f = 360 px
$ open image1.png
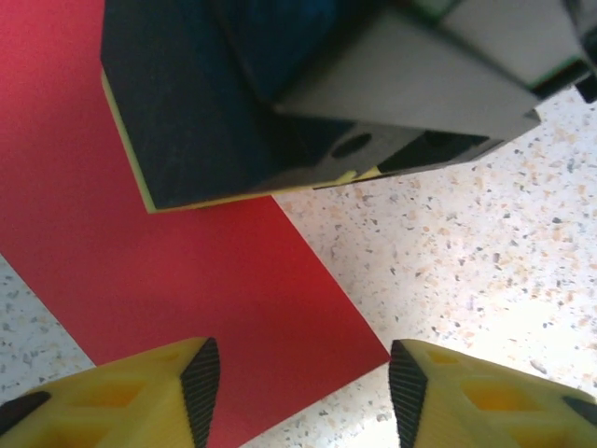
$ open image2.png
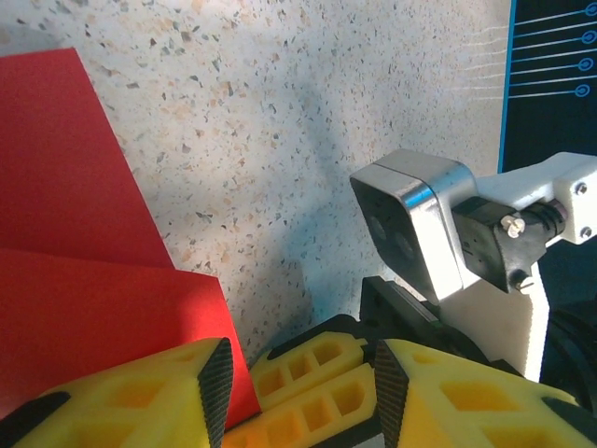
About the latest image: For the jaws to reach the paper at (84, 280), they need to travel 0.05m to the left, 0.03m up and 0.01m back.
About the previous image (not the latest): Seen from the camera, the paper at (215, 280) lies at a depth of 0.13m.
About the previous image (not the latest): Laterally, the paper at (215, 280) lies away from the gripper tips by 0.03m to the left.
